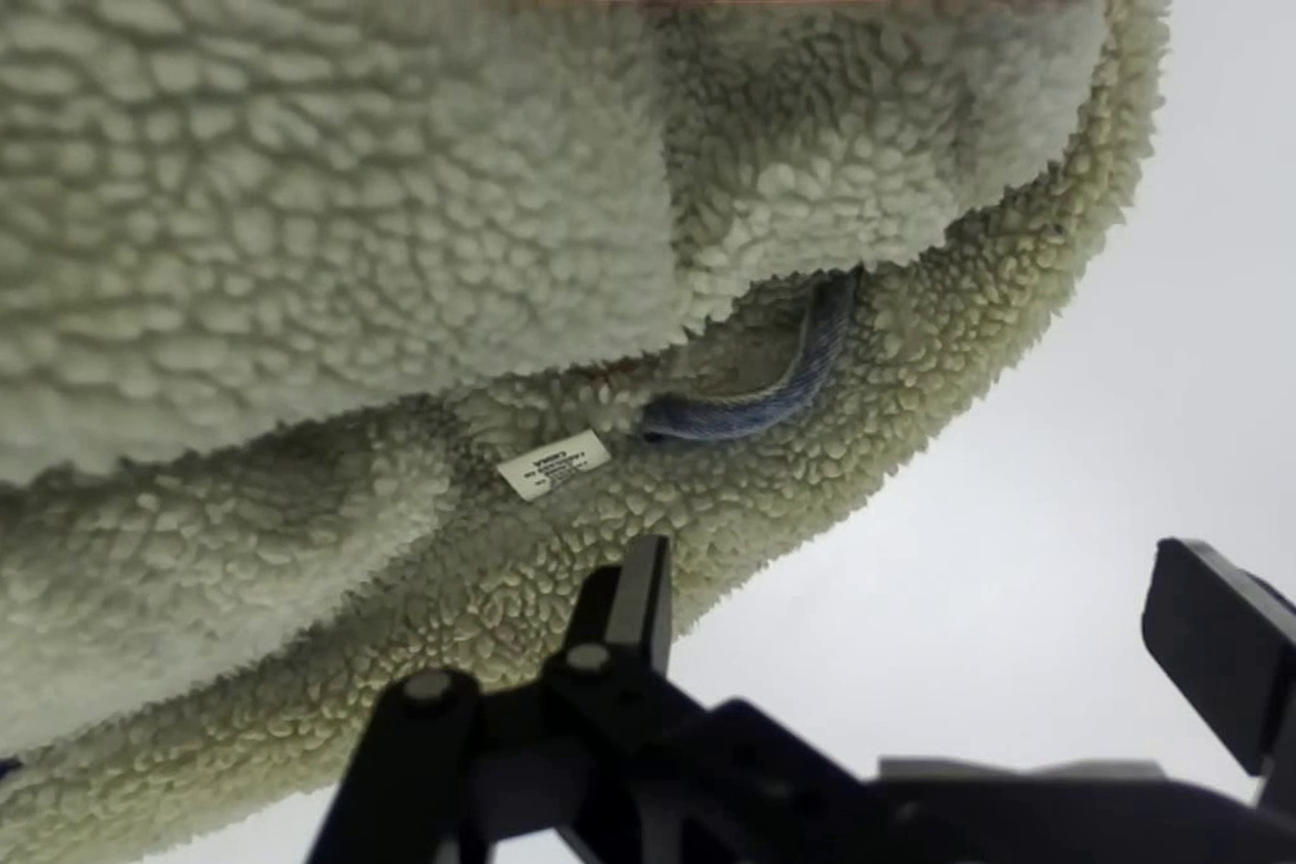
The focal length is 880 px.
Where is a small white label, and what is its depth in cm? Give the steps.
Pixel: (535, 471)
Opposite edges: (511, 483), (603, 447)
Size in the image = √((603 - 511)² + (483 - 447)²) = 99 px
True size ≈ 2.5 cm
Depth = focal length · true size / size in the image = 880 · 2.5 / 99 = 22.2 cm
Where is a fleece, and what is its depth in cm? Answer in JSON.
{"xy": [354, 238], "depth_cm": 9.7}
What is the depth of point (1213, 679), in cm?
14.0
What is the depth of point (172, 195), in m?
0.08
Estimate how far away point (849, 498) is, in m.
0.23
